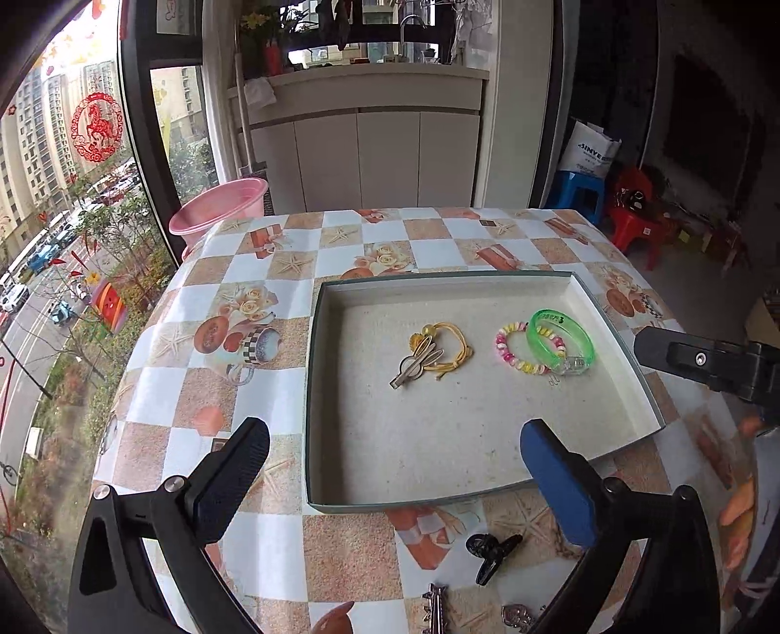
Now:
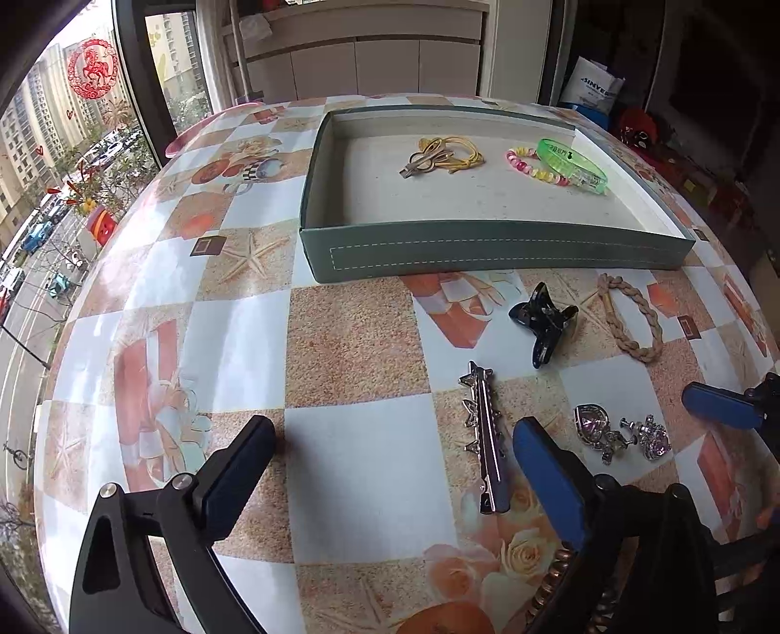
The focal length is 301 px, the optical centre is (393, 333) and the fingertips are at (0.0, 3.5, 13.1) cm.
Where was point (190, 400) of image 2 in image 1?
[237, 586]
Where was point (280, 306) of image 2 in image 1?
[295, 529]
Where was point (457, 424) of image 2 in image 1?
[419, 616]
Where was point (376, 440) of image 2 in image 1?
[367, 623]
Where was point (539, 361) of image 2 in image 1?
[480, 582]
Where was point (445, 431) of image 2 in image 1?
[411, 620]
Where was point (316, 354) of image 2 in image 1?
[326, 570]
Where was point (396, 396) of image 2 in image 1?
[380, 599]
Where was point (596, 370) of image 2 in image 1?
[531, 574]
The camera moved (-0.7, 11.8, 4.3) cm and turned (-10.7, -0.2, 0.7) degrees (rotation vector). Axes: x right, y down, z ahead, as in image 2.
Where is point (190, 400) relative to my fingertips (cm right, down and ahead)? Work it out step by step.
In image 1: (237, 586)
Lens distortion: too large to triangulate
Depth by eye ~ 11.9 cm
Right of the camera ~ -9.8 cm
Down from the camera ~ 3.2 cm
Offset = (right, down, depth) - fingertips = (-9.8, 3.2, 11.9) - (0.0, 3.5, 13.1) = (-9.8, -0.3, -1.2) cm
Between the fingers? no
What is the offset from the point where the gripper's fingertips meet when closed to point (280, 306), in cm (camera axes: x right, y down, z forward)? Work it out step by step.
In image 1: (295, 529)
Lens distortion: too large to triangulate
Depth by eye ~ 14.9 cm
Right of the camera ~ -5.9 cm
Down from the camera ~ -1.4 cm
Offset = (right, down, depth) - fingertips = (-5.9, -1.4, 14.9) - (0.0, 3.5, 13.1) = (-5.9, -4.9, 1.8) cm
Between the fingers? no
